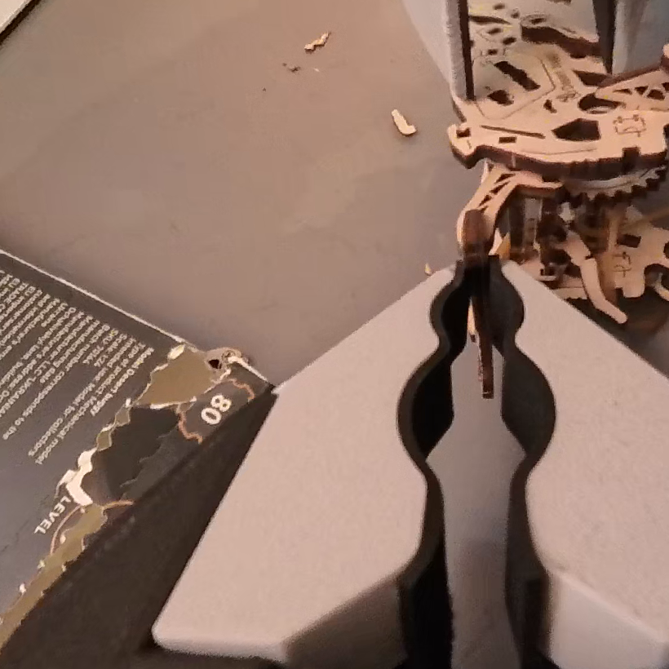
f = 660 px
Input: Find the depth of the spot at (81,404). Tell me briefly.
Output: About 17.2 cm.
Input: What distance is the spot at (16,180) from the camera at? Tell me briefly.
Output: Roughly 25.5 cm from the viewpoint.
Input: Need to know the nearer one: the spot at (1,85) or the spot at (26,517). Tell me briefly.
Output: The closer one is the spot at (26,517).
Input: what's the real distance the spot at (351,304) to the spot at (1,85)
Tell me briefly.
Output: About 17.3 cm, straight-line.
Input: Based on this photo, what's the distance between the spot at (223,121) and the spot at (26,517)? Tell me briefly.
Output: It's about 14.6 cm.
Input: Depth estimate for the spot at (351,304), please. Tell me briefly.
Output: Roughly 19.9 cm.
Input: What is the depth value of the spot at (223,121)? Tell me briefly.
Output: Somewhere near 24.7 cm.
